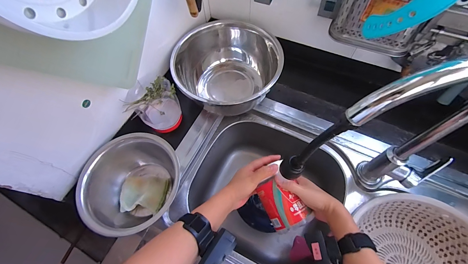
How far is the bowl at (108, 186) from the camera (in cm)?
50.0
